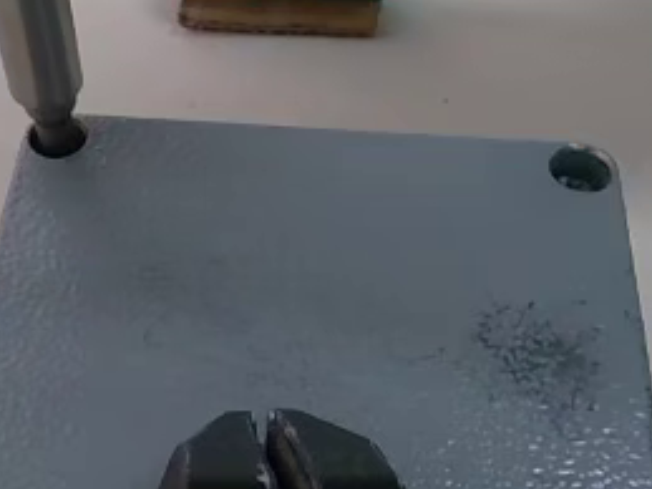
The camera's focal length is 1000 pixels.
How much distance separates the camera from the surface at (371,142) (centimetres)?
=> The surface at (371,142) sits about 13.1cm away.
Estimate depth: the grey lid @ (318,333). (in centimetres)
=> I'd say 11.2cm.
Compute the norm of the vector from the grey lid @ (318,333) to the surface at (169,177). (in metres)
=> ~0.029m
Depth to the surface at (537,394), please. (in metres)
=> Roughly 0.110m from the viewpoint.
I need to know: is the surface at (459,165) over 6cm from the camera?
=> Yes.
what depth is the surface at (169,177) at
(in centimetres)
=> About 12.5cm.
